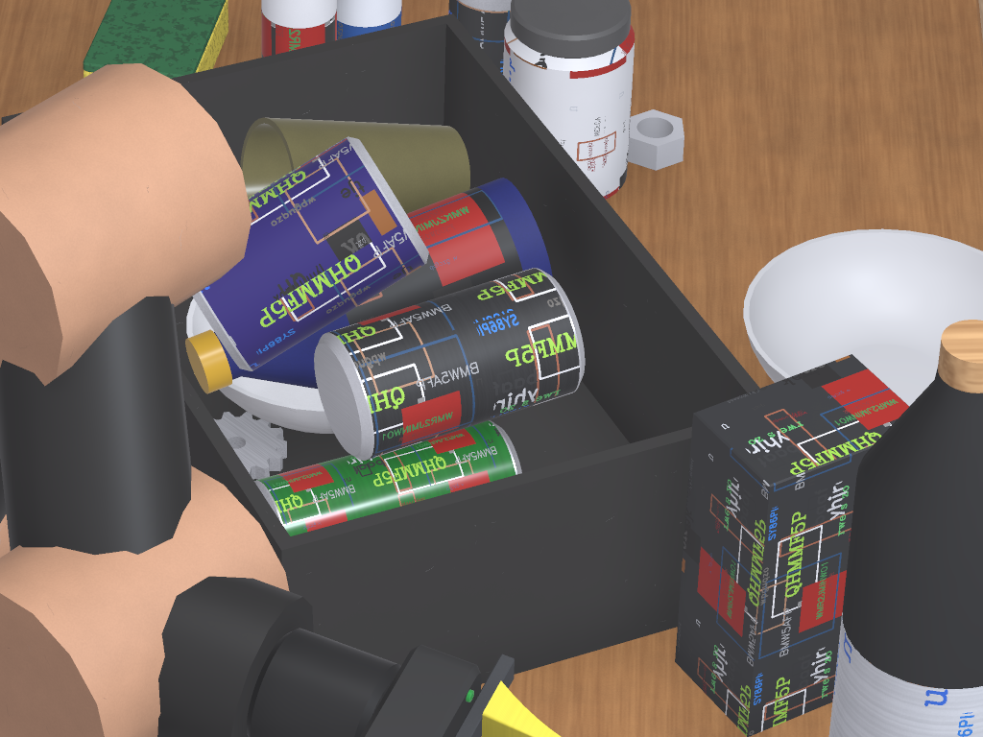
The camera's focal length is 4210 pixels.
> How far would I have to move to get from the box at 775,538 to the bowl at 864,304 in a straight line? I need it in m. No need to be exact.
I'd say 0.4 m.
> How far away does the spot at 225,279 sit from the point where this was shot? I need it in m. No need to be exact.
Roughly 2.1 m from the viewpoint.
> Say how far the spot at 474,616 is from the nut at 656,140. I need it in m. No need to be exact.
That's roughly 0.5 m.
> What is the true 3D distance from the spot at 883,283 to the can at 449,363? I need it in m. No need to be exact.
About 0.3 m apart.
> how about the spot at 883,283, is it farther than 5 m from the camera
No.
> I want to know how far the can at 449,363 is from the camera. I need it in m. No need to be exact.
2.1 m from the camera.
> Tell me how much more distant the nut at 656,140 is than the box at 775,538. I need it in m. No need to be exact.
Just about 0.4 m.
